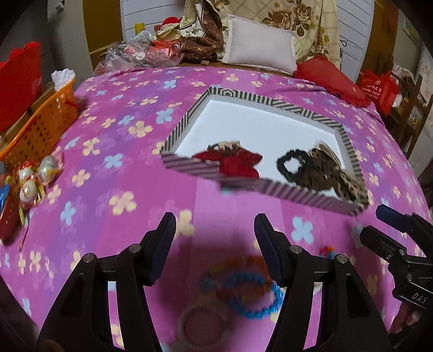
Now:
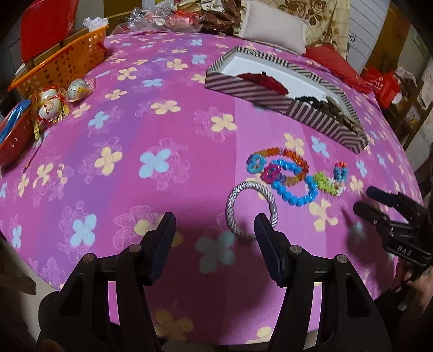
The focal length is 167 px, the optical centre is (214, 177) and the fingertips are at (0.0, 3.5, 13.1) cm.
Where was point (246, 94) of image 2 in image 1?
[210, 175]
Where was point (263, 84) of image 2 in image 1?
[226, 168]
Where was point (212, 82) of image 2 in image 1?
[169, 163]
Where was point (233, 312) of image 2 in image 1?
out of view
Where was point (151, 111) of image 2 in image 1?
[109, 209]
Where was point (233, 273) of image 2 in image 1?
out of view
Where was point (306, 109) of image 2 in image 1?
[287, 187]
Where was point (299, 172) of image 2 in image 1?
[263, 285]
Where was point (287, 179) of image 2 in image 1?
[247, 295]
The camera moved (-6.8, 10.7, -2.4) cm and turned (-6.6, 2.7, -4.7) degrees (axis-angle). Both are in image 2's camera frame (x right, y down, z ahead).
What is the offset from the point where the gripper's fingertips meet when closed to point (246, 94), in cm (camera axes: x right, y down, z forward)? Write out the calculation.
In image 1: (210, 175)
Lens distortion: too large to triangulate
Estimated depth ≈ 24.7 cm
Right of the camera ≈ 5.3 cm
Down from the camera ≈ -13.7 cm
Offset = (right, down, depth) - fingertips = (5.3, -13.7, 24.7) - (0.0, 3.5, 13.1) = (5.3, -17.2, 11.6) cm
Would the fingertips close on that exact spot? no
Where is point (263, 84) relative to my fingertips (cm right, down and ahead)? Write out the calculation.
In image 1: (226, 168)
Lens distortion: too large to triangulate
Estimated depth ≈ 21.5 cm
Right of the camera ≈ 7.5 cm
Down from the camera ≈ -13.9 cm
Offset = (right, down, depth) - fingertips = (7.5, -13.9, 21.5) - (0.0, 3.5, 13.1) = (7.5, -17.4, 8.4) cm
Would the fingertips close on that exact spot? no
